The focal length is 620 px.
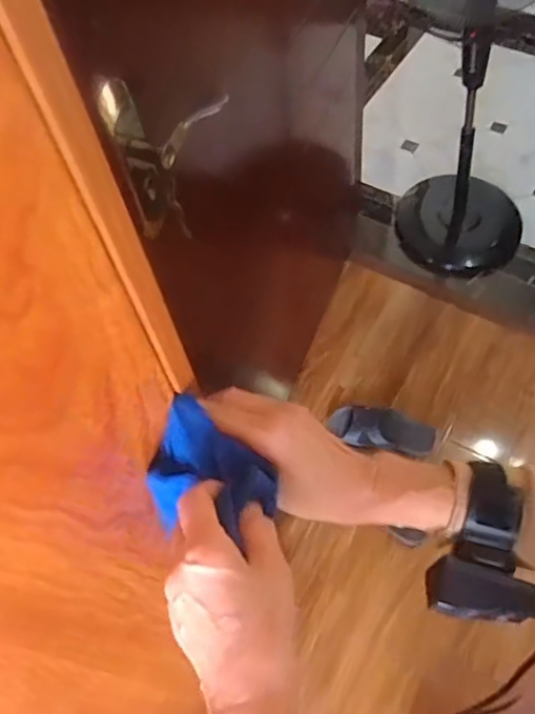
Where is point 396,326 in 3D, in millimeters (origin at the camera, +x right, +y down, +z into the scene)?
(352, -84, 1667)

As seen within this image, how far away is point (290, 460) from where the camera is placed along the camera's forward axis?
0.423m

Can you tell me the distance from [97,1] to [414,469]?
1.927 meters

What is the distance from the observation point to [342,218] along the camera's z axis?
6.961 ft

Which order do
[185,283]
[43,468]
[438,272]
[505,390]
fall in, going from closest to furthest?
[43,468], [505,390], [438,272], [185,283]

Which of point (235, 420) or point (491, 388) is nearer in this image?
point (235, 420)

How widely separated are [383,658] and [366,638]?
0.156 feet

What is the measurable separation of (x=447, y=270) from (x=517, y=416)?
469 mm

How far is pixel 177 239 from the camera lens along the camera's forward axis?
2064mm

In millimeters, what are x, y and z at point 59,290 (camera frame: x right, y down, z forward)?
(-100, -33, 314)

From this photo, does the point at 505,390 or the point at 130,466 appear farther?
the point at 505,390

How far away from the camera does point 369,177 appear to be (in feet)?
7.019

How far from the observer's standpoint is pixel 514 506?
1.351ft

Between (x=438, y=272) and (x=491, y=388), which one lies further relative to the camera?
(x=438, y=272)

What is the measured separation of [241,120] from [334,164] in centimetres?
36.3

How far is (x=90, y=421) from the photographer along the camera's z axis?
15.47 inches

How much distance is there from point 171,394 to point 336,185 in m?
1.873

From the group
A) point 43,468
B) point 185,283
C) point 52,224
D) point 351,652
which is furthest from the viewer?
point 185,283

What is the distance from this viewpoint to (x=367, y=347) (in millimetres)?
1658

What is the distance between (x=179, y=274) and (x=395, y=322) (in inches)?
31.79

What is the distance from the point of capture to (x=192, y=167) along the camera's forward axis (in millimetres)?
2214

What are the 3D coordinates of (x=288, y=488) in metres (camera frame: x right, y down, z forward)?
(0.015, 0.085, 0.425)

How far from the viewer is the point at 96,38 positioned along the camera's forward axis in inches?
77.53
